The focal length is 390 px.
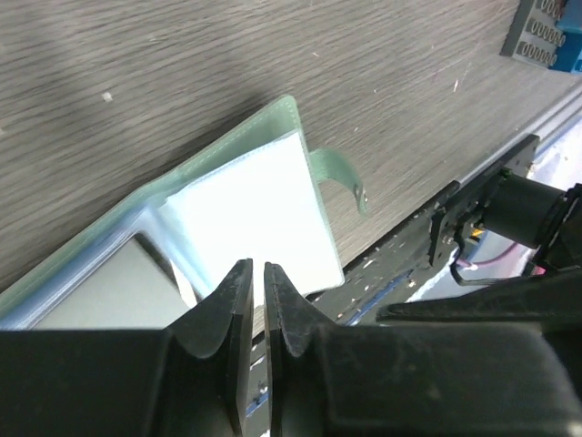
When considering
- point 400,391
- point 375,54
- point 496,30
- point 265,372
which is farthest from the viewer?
point 496,30

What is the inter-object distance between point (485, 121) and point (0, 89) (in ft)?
1.193

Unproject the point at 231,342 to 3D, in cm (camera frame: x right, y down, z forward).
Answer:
(-1.2, 2.5, 7.9)

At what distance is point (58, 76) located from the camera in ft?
0.379

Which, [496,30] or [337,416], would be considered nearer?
[337,416]

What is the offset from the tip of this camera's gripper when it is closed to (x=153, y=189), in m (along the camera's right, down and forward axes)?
(-0.040, -0.030, 0.002)

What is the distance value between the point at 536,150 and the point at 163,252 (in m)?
0.516

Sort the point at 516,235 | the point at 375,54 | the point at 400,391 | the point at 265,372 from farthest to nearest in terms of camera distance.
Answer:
the point at 516,235
the point at 265,372
the point at 375,54
the point at 400,391

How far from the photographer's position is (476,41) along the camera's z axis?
0.286 metres

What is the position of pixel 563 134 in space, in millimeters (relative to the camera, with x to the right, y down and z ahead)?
(370, -115, 558)

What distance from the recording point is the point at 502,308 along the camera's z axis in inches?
5.03

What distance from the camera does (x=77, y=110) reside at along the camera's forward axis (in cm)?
12.3

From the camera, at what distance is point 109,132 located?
133 millimetres

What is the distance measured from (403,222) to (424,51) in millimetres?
141

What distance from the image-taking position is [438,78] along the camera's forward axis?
27.2 cm

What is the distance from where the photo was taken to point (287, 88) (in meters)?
0.182

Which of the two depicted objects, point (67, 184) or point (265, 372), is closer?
point (67, 184)

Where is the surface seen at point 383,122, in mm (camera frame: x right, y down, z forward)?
(57, -60, 249)

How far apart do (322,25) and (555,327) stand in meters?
0.149

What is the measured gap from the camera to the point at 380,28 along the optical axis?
21.0cm

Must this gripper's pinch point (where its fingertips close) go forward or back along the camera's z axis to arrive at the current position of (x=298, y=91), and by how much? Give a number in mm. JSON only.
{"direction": "forward", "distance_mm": 39}

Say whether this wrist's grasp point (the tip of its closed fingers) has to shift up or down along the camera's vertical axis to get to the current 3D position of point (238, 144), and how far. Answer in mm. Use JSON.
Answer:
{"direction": "up", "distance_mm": 51}

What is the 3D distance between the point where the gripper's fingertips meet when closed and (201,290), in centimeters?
4.8

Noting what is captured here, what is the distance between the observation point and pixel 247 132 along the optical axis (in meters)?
0.169

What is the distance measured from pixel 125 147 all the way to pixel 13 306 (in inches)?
2.69

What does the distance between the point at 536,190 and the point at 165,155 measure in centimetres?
37.0
